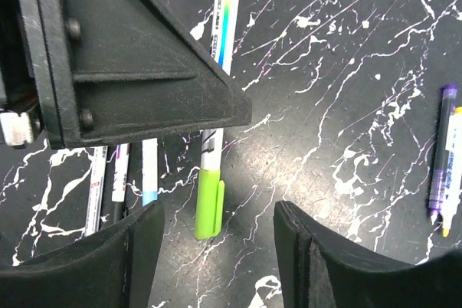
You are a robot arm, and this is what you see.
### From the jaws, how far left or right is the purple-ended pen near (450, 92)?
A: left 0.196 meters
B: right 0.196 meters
B

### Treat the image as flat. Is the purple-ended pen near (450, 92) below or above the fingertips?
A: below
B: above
B

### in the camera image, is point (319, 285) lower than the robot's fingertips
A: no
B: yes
B

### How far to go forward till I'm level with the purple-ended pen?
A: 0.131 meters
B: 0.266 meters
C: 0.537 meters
A

